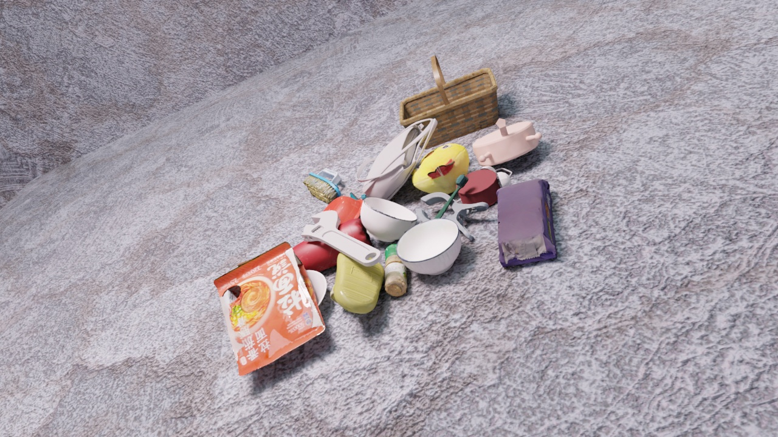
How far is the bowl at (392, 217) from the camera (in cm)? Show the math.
Edge pixels: (360, 217), (417, 217)
Actual span parallel to the image plane ≈ 11.4 cm
Span in pixels = 417 - 360 = 57 px
Focal length ≈ 560 px
Depth = focal length × actual span / span in pixels = 560 × 11.4 / 57 = 112.0 cm
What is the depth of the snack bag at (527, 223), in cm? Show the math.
Edge pixels: (527, 181), (527, 263)
Actual span parallel to the image plane ≈ 14.4 cm
Span in pixels = 263 - 181 = 82 px
Depth = focal length × actual span / span in pixels = 560 × 14.4 / 82 = 98.3 cm
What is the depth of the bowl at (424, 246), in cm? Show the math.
Edge pixels: (396, 246), (461, 246)
Actual span parallel to the image plane ≈ 11.5 cm
Span in pixels = 461 - 396 = 65 px
Depth = focal length × actual span / span in pixels = 560 × 11.5 / 65 = 99.1 cm
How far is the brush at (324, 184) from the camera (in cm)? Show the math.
Edge pixels: (303, 182), (340, 182)
Actual span parallel to the image plane ≈ 9.3 cm
Span in pixels = 340 - 303 = 37 px
Depth = focal length × actual span / span in pixels = 560 × 9.3 / 37 = 140.8 cm
